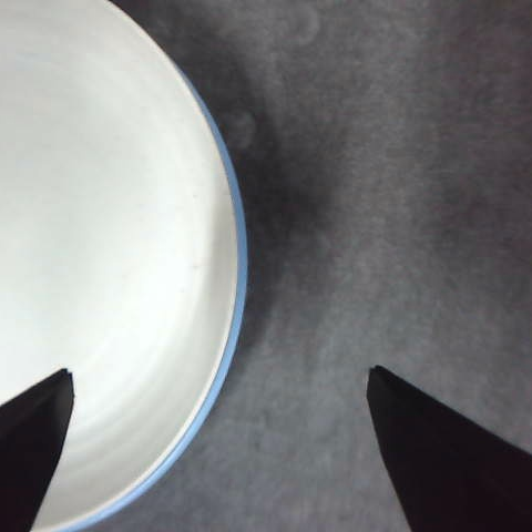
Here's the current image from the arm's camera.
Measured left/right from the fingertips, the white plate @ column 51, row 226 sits 6.7 centimeters left.
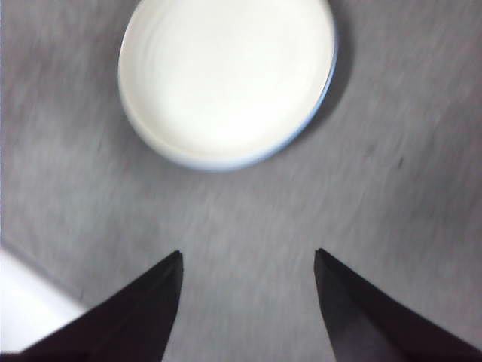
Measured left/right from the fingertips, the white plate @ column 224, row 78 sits 2.2 centimeters left.
